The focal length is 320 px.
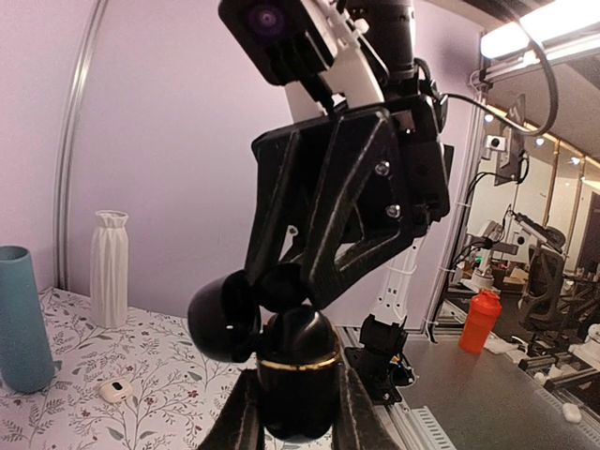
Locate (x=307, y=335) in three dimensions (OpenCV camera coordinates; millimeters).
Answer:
(3, 26, 71)

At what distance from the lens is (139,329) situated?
23.75 inches

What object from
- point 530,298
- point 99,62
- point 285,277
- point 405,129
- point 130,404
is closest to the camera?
point 285,277

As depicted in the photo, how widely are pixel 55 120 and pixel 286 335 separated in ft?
2.663

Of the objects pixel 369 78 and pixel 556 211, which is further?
pixel 556 211

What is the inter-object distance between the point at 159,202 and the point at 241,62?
0.380 metres

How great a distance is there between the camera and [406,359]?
66.2cm

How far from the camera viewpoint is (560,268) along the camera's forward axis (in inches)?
74.77

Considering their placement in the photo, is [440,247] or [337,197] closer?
[337,197]

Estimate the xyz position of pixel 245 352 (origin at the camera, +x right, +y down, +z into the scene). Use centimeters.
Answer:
(-1.3, 3.4, 7.8)

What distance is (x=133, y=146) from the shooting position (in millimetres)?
676

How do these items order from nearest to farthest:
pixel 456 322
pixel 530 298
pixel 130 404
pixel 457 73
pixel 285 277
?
1. pixel 285 277
2. pixel 130 404
3. pixel 457 73
4. pixel 456 322
5. pixel 530 298

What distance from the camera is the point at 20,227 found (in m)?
0.512

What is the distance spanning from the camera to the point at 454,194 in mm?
785

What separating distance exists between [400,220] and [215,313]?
3.65 inches

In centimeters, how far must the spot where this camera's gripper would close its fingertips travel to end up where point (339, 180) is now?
6.9

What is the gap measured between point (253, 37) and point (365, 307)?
2.617ft

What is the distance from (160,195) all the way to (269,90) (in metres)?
0.351

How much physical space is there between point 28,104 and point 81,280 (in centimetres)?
46.5

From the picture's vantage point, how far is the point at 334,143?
4.82 inches

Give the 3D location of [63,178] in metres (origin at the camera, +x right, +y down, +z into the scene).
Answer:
(-0.580, -0.105, 0.645)

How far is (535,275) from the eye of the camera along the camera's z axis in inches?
83.67

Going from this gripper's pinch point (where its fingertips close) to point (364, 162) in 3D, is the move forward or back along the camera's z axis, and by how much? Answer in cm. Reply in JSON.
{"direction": "forward", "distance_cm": 2.0}

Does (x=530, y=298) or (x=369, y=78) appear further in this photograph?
(x=530, y=298)

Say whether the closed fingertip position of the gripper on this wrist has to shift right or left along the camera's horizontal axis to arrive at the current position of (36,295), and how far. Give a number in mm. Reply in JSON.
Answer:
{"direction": "left", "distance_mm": 373}

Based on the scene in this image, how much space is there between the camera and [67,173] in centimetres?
65.4

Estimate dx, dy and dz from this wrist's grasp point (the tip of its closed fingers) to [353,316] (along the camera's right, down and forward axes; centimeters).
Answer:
(15.3, 20.5, 73.2)
